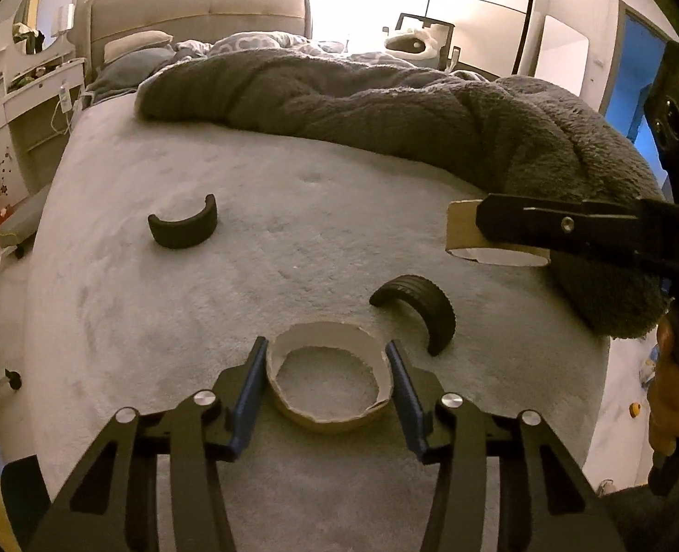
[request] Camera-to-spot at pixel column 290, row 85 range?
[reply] 29.2 centimetres.
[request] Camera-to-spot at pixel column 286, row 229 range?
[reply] 18.7 centimetres.
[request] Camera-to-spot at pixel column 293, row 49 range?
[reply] 114.6 centimetres.
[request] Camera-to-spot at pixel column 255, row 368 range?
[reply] 9.2 centimetres.
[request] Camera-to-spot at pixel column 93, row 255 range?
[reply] 14.5 centimetres.
